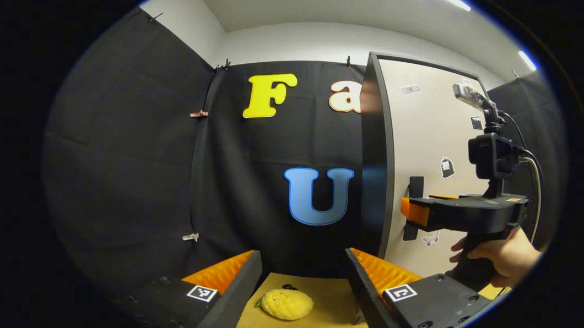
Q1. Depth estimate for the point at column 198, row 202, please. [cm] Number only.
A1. 81.0

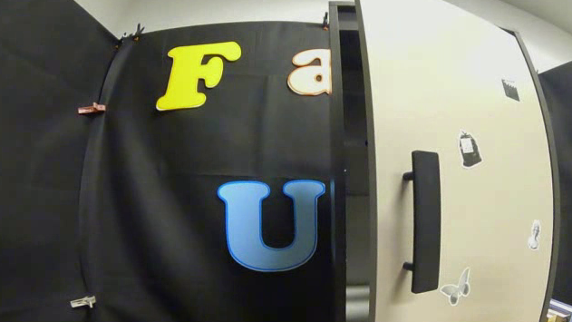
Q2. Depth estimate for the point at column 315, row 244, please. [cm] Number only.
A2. 80.5

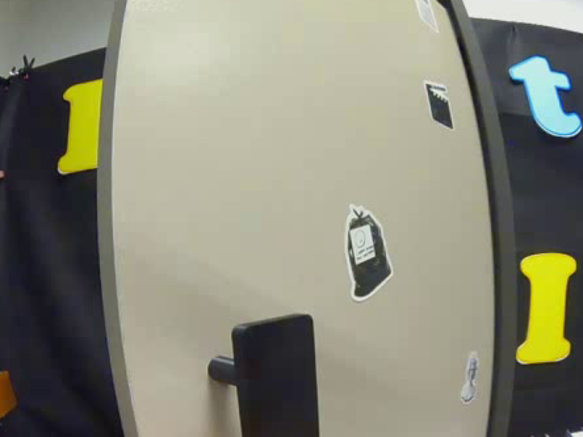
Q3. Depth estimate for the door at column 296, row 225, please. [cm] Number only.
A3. 18.2

